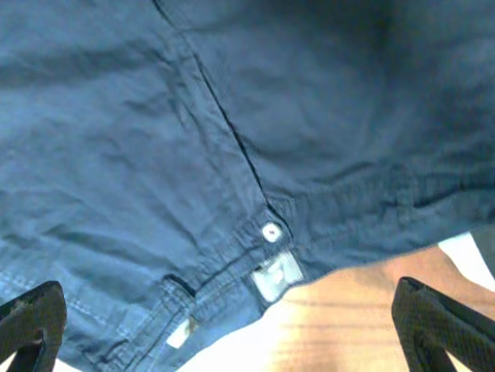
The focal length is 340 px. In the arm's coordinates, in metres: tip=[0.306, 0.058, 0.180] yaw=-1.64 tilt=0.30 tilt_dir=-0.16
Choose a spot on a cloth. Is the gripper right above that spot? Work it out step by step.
Cloth: at (159, 146)
Going straight down, the gripper lands at: (221, 196)
Gap right in the image ≈ -0.051 m
Gap up in the image ≈ 0.043 m
Image right, in the arm's axes = (cos(yaw), sin(yaw)) = (cos(-1.64), sin(-1.64)) = (-0.069, -0.998)
Image up, in the arm's axes = (-sin(yaw), cos(yaw)) = (0.998, -0.069)
Move = gap right × image right + gap up × image up = -0.051 × (-0.069, -0.998) + 0.043 × (0.998, -0.069) = (0.046, 0.048) m
Target = tip + move = (0.306, 0.058) + (0.046, 0.048) = (0.352, 0.106) m
Distance to move = √(0.046² + 0.048²) = 0.066 m
Lined up (within 0.02 m)? 0.066 ≥ 0.02, so no
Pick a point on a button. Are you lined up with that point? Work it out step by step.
Button: at (271, 230)
Going straight down, the gripper lands at: (221, 196)
Gap right in the image ≈ 0.044 m
Gap up in the image ≈ -0.031 m
Image right, in the arm's axes = (cos(yaw), sin(yaw)) = (cos(-1.64), sin(-1.64)) = (-0.069, -0.998)
Image up, in the arm's axes = (-sin(yaw), cos(yaw)) = (0.998, -0.069)
Move = gap right × image right + gap up × image up = 0.044 × (-0.069, -0.998) + (-0.031) × (0.998, -0.069) = (-0.034, -0.042) m
Target = tip + move = (0.306, 0.058) + (-0.034, -0.042) = (0.272, 0.016) m
Distance to move = √((-0.034)² + (-0.042)²) = 0.054 m
Lined up (within 0.02 m)? 0.054 ≥ 0.02, so no
